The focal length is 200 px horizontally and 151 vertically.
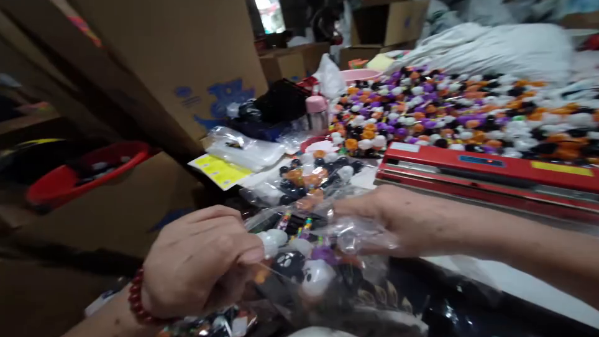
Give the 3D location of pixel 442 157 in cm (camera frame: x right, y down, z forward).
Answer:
(36.1, -3.6, 46.4)

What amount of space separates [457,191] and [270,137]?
1.976 ft

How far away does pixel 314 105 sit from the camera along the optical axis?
0.633m

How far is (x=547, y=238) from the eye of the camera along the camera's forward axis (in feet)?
0.416

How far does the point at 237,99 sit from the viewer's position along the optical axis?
809mm

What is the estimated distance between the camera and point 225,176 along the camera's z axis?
2.290 ft

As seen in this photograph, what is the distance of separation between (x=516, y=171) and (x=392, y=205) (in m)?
0.476

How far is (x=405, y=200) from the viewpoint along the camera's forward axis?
158 millimetres

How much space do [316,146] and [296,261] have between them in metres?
0.546

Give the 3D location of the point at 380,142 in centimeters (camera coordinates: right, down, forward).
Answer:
(23.4, -9.9, 54.1)

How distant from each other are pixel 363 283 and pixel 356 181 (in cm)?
30.4

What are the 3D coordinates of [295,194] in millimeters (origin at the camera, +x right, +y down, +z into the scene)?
(-7, 72, 412)

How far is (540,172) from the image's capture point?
389 mm

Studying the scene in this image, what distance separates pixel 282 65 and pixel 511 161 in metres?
2.419

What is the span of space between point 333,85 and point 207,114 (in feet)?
1.857

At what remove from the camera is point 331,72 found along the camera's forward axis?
86.2 cm

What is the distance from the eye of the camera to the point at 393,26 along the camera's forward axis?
5.505 feet

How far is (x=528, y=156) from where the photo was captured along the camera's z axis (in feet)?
1.663

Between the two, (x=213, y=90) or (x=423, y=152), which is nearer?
(x=423, y=152)
